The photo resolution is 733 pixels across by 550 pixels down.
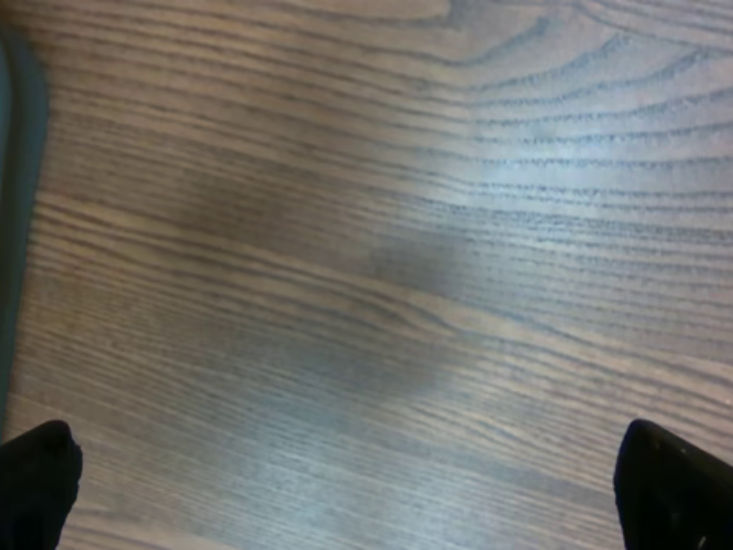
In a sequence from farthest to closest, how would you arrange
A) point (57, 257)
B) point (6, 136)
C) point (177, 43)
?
point (57, 257) → point (177, 43) → point (6, 136)

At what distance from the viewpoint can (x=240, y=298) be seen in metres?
0.233

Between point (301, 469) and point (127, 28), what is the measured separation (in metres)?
0.225

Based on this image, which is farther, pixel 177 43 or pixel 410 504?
pixel 410 504

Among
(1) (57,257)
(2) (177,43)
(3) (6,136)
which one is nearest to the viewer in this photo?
(3) (6,136)

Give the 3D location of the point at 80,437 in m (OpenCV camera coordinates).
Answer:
(-0.154, 0.088, 0.252)

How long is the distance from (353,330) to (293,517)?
4.18 inches

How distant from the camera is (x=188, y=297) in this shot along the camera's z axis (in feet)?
0.769

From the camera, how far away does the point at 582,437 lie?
23.7 centimetres

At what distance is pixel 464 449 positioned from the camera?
9.51 inches

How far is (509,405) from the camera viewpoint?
0.775 ft

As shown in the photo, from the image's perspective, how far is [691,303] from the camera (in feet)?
0.735

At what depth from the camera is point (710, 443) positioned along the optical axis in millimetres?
235

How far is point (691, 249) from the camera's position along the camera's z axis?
22.0cm

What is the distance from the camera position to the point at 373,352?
0.235 m

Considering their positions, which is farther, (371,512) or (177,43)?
(371,512)

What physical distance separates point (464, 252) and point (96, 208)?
0.175 meters

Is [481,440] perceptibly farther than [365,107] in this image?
Yes

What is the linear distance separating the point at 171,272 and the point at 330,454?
0.119 m

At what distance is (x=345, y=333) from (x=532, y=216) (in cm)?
9.7

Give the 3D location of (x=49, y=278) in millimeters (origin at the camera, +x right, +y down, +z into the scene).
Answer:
(-160, 2, 236)

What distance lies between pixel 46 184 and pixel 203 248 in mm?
85

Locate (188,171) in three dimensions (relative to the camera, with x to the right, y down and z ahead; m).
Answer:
(-0.083, -0.048, 0.223)
